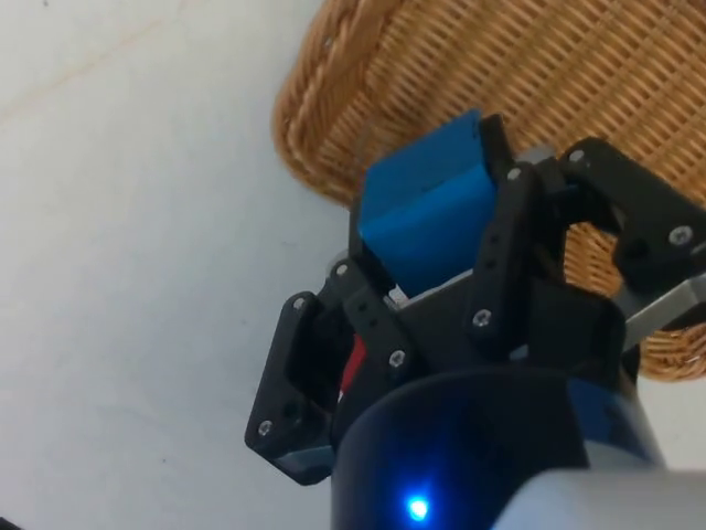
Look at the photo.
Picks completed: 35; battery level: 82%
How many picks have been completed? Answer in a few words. 35 picks
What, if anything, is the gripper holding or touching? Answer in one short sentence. The gripper is holding a blue block between its fingers.
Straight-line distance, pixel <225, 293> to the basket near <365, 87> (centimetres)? 17.0 cm
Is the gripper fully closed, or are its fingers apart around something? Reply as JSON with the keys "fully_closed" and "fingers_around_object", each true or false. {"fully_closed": false, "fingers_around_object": true}
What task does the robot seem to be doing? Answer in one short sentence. It seems to be moving a blue block into or out of a wicker basket.
